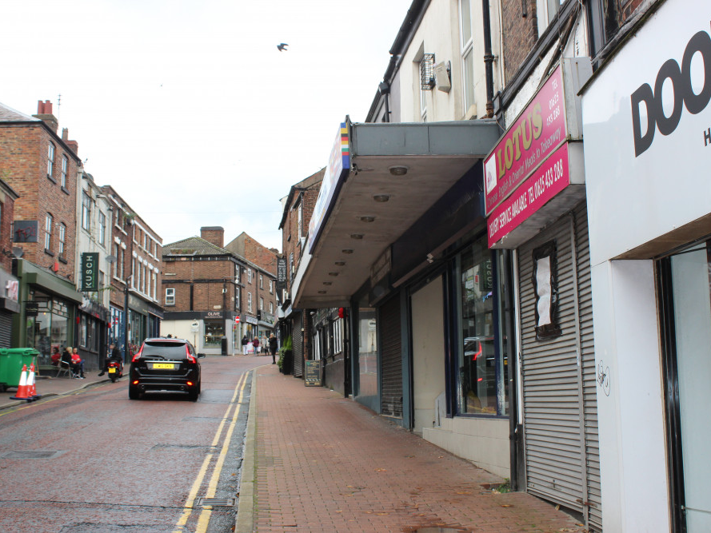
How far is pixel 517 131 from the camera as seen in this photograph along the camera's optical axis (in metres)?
7.03

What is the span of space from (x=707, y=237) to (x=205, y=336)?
6397 centimetres

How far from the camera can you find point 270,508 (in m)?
6.87

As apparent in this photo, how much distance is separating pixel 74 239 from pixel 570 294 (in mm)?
30948

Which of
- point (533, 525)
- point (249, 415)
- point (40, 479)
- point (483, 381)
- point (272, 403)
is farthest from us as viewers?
point (272, 403)

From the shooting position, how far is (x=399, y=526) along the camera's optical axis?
20.4 ft

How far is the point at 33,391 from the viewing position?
19.2m

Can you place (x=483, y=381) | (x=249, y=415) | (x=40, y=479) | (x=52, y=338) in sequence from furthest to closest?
(x=52, y=338)
(x=249, y=415)
(x=483, y=381)
(x=40, y=479)

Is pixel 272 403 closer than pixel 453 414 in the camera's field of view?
No

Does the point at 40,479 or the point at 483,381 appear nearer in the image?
the point at 40,479

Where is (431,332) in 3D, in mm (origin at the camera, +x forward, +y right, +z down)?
(13113, 1372, 1200)

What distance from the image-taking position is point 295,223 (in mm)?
35349

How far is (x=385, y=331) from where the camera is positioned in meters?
16.4

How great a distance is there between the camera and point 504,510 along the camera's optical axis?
6.77 meters

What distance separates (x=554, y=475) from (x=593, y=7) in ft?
14.0

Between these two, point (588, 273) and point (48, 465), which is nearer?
point (588, 273)

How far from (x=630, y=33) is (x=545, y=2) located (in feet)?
10.3

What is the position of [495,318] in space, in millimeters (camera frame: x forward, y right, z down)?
(8963, 1725, 641)

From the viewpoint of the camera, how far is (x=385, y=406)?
16.1 meters

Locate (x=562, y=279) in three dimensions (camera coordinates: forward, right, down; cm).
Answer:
(682, 194, 12)

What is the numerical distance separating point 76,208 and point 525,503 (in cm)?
3099

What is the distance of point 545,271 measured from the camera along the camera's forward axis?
23.5ft

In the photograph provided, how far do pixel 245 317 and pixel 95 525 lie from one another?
65.6 meters
